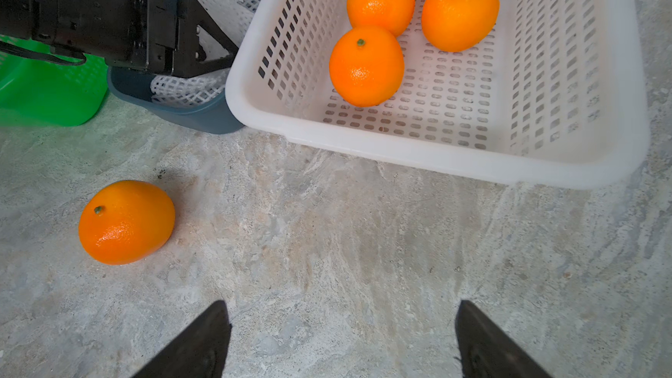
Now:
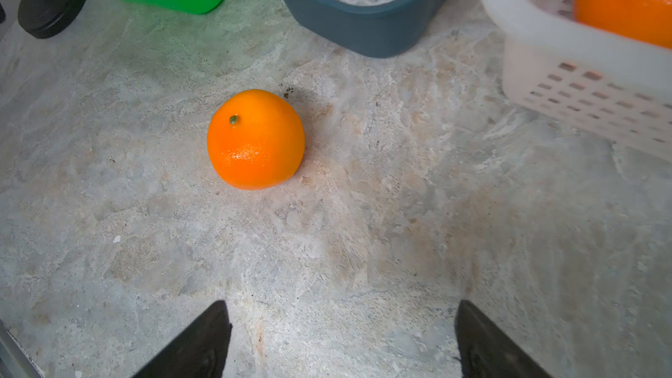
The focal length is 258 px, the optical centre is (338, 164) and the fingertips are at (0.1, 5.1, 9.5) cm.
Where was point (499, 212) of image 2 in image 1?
[319, 222]
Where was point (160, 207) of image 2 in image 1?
[47, 307]
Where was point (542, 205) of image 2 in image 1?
[343, 209]
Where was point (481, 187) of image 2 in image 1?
[306, 209]
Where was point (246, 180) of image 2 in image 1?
[120, 256]
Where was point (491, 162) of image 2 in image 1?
[310, 189]
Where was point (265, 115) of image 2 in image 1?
[125, 200]
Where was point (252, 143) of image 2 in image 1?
[115, 224]
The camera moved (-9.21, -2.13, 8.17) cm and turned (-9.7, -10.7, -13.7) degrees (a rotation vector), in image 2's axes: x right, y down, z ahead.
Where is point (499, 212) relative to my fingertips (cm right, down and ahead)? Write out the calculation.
Same point in image 1: (319, 222)
Lens distortion: small
With the camera's turn undone = (319, 222) rotated by (9.7, 10.7, 13.7) degrees = (359, 177)
Parallax in x = 359 − 499 = -140 px
Pixels from centre = 359 − 338 = 21 px
Depth = (focal length × move right − pixels from centre × move ahead) / parallax = (258 × (-9.21) − 21 × 8.17) / (-140) = (-2376.18 − 171.57) / (-140) = -2547.75 / (-140) = 18.2 cm
Right of the camera ≈ 11.5 cm
Down from the camera ≈ 3.1 cm
Offset = (right, down, depth) − fingertips = (11.5, 3.1, 18.2) − (0.1, 5.1, 9.5) = (11.4, -2.0, 8.7) cm
Is that point where the fingertips would close? no
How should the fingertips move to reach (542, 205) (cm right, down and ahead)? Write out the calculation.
Same point in image 1: (343, 209)
Lens distortion: small
With the camera's turn undone = (343, 209) rotated by (9.7, 10.7, 13.7) degrees = (385, 171)
Parallax in x = 385 − 542 = -157 px
Pixels from centre = 385 − 338 = 47 px
Depth = (focal length × move right − pixels from centre × move ahead) / parallax = (258 × (-9.21) − 47 × 8.17) / (-157) = (-2376.18 − 383.99) / (-157) = -2760.17 / (-157) = 17.6 cm
Right of the camera ≈ 14.0 cm
Down from the camera ≈ 2.6 cm
Offset = (right, down, depth) − fingertips = (14.0, 2.6, 17.6) − (0.1, 5.1, 9.5) = (13.9, -2.5, 8.1) cm
Is that point where the fingertips would close? no
